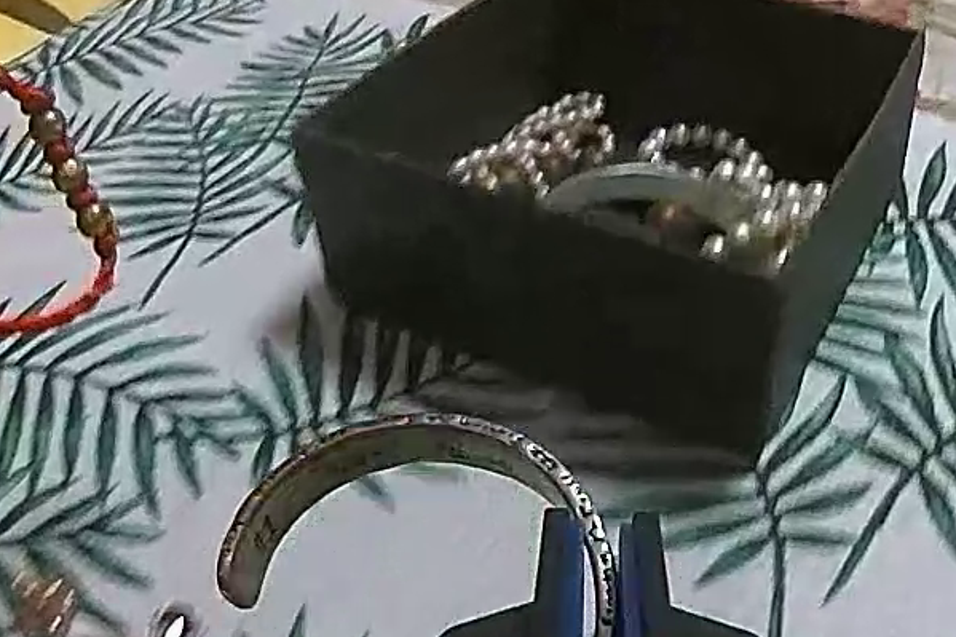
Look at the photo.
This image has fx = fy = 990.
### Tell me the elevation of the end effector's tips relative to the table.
2.5 inches

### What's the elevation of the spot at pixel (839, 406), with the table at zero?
0.0 inches

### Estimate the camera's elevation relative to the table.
6.9 inches

